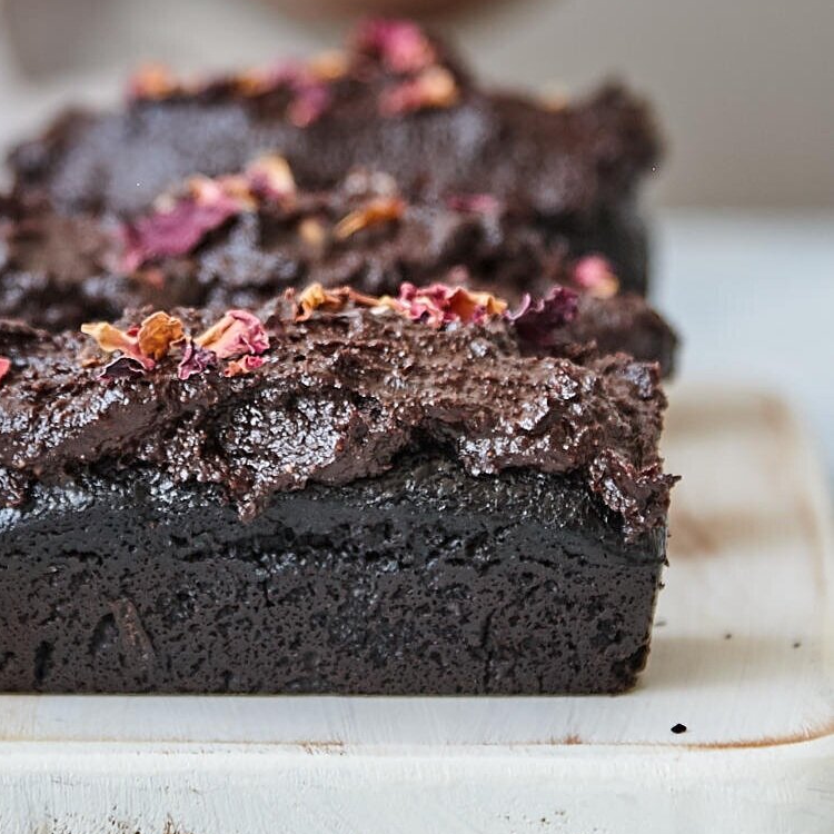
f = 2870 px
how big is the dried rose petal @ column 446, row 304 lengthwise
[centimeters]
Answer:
1.7
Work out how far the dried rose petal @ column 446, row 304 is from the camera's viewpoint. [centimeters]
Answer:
39.4
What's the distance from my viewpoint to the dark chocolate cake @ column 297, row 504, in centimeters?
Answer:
37.6
